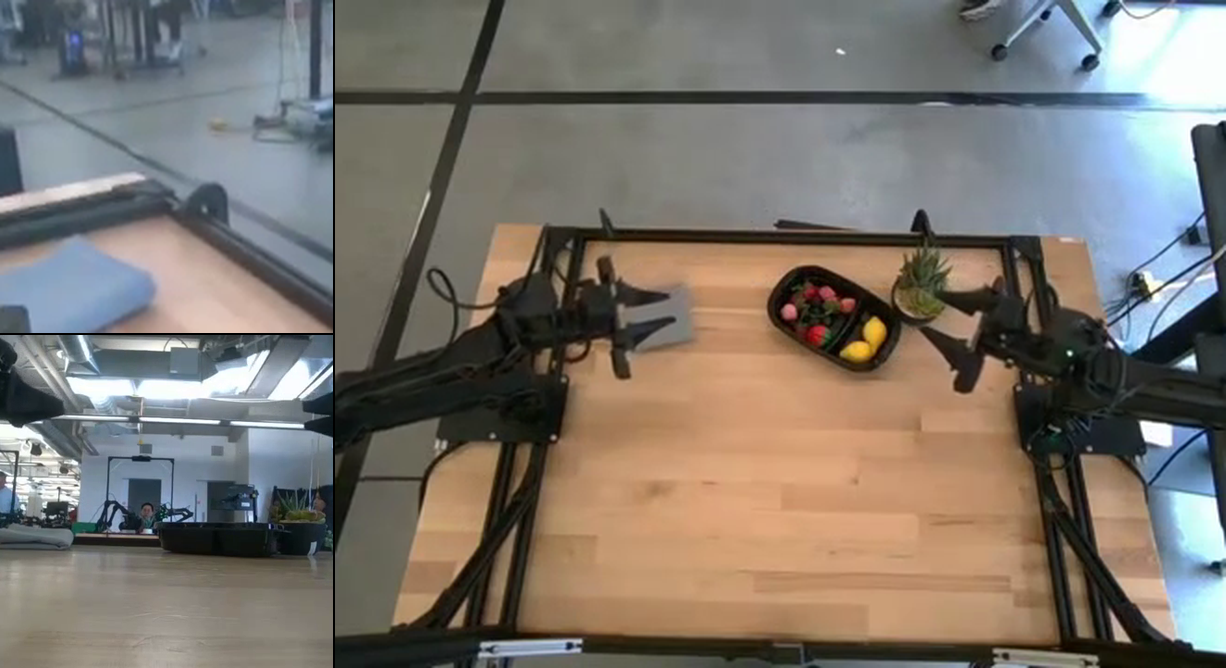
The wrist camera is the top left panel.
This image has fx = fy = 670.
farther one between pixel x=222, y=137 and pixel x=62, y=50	pixel x=62, y=50
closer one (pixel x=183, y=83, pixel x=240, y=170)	pixel x=240, y=170
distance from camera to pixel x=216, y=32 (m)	5.29
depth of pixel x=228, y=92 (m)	5.13
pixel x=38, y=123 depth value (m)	4.60
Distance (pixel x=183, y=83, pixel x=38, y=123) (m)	1.24
